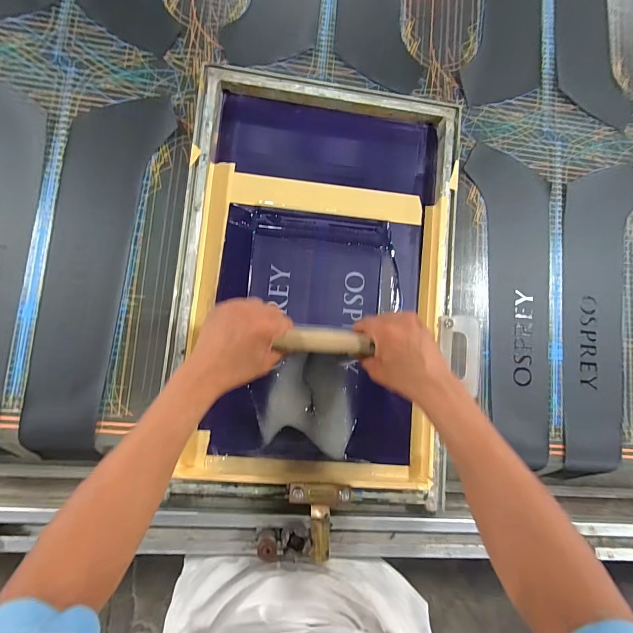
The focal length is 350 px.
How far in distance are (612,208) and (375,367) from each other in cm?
54.9

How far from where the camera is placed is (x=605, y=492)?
0.62 m

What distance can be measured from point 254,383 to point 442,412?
0.27 meters

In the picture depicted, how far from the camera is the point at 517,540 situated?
30.3 centimetres

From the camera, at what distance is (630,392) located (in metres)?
0.58

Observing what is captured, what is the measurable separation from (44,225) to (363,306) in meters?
0.47

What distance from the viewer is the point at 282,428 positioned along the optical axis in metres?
0.51

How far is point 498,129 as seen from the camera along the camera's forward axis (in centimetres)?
59.6

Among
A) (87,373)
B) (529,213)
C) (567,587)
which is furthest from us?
(529,213)

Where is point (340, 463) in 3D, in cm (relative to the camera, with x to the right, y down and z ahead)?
(3.6, 21.4, 51.3)

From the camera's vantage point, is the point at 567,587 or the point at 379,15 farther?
the point at 379,15

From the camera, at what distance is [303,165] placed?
1.864 ft

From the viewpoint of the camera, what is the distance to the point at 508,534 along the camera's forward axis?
0.31 m

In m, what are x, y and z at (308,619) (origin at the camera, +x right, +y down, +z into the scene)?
(-0.009, 0.328, 0.380)

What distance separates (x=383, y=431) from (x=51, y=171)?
0.61 m

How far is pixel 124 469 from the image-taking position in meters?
0.30

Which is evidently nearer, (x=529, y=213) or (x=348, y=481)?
(x=348, y=481)

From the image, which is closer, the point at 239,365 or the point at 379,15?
the point at 239,365

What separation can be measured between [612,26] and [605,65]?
7.3 centimetres

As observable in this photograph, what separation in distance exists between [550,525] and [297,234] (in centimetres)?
44.7

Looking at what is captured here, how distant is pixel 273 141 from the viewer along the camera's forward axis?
55.5cm

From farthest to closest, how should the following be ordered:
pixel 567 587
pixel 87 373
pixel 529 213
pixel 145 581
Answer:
pixel 145 581, pixel 529 213, pixel 87 373, pixel 567 587

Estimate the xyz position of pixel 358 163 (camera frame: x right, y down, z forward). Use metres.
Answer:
(0.068, -0.249, 0.573)
